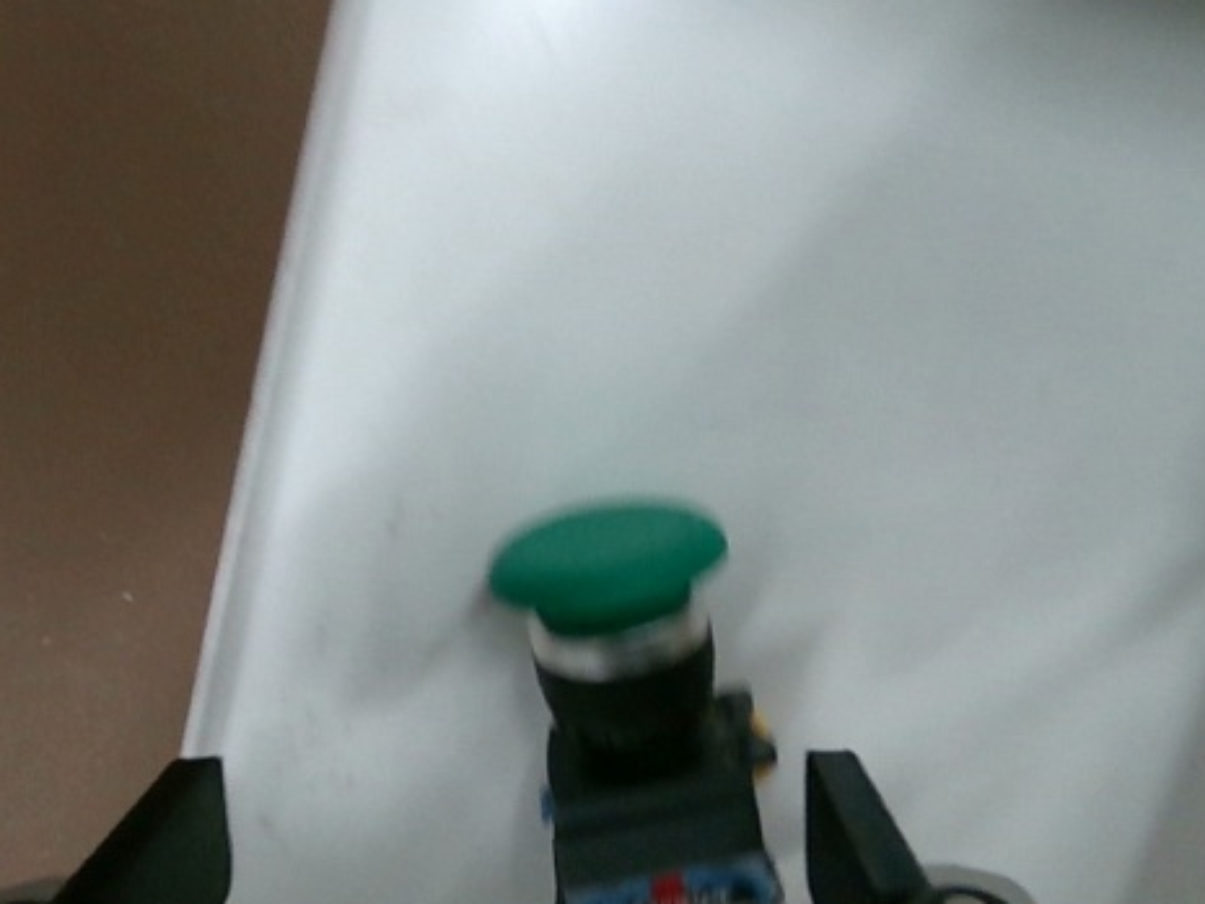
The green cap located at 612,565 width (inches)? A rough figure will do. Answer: 2 in
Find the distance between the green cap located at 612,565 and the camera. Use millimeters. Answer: 212 mm
